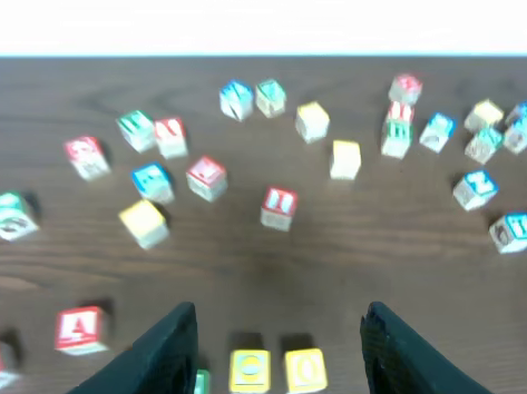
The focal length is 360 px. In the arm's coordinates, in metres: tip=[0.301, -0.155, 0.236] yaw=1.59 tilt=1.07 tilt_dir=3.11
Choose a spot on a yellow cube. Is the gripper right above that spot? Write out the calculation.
Yellow cube: at (249, 371)
Spot straight below the gripper: below the image
Gap right in the image ≈ 0.002 m
Gap up in the image ≈ 0.021 m
Image right, in the arm's axes = (cos(yaw), sin(yaw)) = (cos(1.59), sin(1.59)) = (-0.019, 1.000)
Image up, in the arm's axes = (-sin(yaw), cos(yaw)) = (-1.000, -0.019)
Move = gap right × image right + gap up × image up = 0.002 × (-0.019, 1.000) + 0.021 × (-1.000, -0.019) = (-0.021, 0.002) m
Target = tip + move = (0.301, -0.155) + (-0.021, 0.002) = (0.280, -0.153) m
Length of the move = √((-0.021)² + 0.002²) = 0.021 m
Lined up (within 0.02 m)? 0.021 ≥ 0.02, so no
